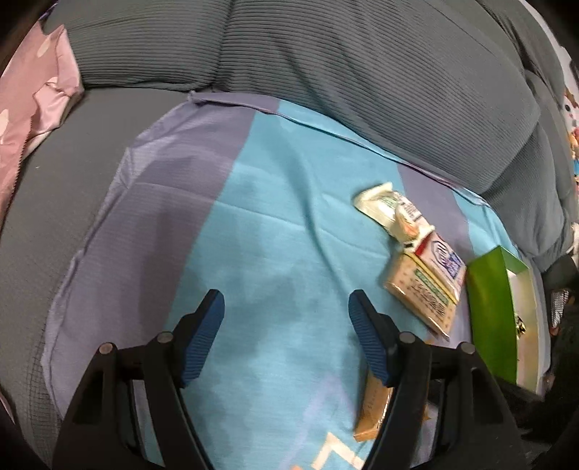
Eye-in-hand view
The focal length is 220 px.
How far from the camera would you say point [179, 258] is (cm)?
16.1 cm
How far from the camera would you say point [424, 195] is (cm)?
31.4 cm
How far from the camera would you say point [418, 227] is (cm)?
22.0 cm
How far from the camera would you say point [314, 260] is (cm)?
19.3 cm
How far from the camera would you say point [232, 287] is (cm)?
16.2 cm
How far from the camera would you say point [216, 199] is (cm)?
19.8 cm
